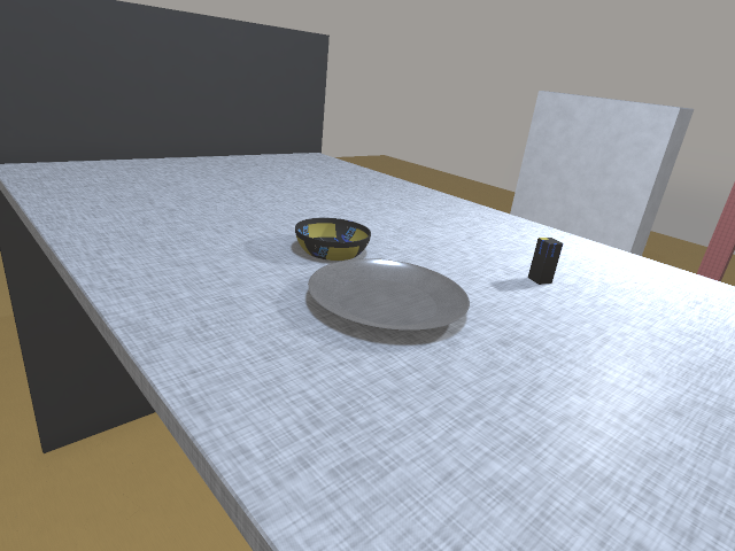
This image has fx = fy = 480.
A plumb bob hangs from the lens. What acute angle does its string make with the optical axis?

about 67°

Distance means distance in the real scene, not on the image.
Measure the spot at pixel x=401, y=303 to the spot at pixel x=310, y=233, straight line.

about 25.9 cm

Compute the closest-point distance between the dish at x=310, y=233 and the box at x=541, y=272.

about 26.0 cm

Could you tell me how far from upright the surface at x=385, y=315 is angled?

about 90°

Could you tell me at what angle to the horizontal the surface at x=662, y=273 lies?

about 0°

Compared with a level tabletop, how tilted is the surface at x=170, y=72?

about 90°

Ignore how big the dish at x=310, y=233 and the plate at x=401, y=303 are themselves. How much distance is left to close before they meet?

about 2.8 cm

